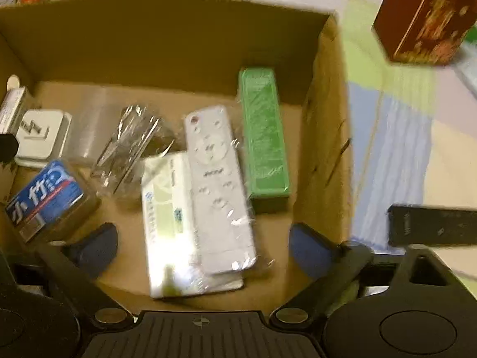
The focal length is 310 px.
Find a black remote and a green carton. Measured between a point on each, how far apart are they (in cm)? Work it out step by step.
Black remote: pixel (439, 225), depth ~ 22.4 cm
Green carton: pixel (263, 135), depth ~ 23.3 cm
Gap in the image plane ~ 19.7 cm
Depth gap = 23.3 - 22.4 = 0.9 cm
Distance = sqrt(gap in the image plane**2 + depth gap**2) = sqrt(19.7**2 + 0.9**2) = 19.7 cm
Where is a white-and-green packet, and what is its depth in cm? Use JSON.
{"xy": [166, 222], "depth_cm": 24.1}
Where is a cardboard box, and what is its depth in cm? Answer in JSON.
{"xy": [160, 32], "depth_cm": 24.5}
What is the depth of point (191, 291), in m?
0.215
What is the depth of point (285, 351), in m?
0.047
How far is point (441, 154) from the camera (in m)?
0.268
